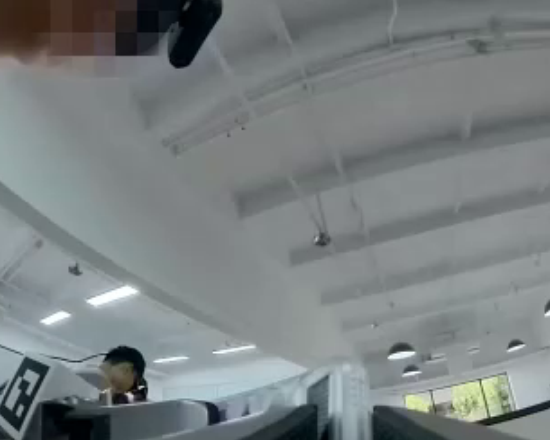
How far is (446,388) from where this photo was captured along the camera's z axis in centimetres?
460.5

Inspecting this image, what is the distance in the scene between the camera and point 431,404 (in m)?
4.521

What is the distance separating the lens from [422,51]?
177.6cm

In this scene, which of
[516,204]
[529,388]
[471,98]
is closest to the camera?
[471,98]

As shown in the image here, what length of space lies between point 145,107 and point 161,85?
255mm

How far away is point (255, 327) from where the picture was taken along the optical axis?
3.082 meters

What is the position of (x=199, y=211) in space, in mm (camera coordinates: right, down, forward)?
(-770, -90, 2872)

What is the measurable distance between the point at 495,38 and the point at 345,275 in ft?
12.763

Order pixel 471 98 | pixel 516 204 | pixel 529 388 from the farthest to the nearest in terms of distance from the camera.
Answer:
pixel 529 388 → pixel 516 204 → pixel 471 98

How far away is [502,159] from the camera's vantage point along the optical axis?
254.4 centimetres

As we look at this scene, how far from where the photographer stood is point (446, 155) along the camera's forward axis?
8.103 ft

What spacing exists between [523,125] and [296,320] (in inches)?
158.73

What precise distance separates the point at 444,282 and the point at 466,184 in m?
2.383

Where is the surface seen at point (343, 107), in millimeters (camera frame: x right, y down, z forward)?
(572, -1031, 2376)

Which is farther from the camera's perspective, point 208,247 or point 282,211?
point 282,211

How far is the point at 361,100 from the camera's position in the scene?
230.7 centimetres

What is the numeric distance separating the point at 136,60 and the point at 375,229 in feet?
10.902

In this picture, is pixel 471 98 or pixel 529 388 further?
pixel 529 388

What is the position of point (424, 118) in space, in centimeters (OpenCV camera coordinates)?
(138.7, -105.2, 236.2)

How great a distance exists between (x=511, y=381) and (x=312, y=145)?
6.734 metres

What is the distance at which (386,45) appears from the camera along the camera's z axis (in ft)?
5.704

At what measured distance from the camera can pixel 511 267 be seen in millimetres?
3882
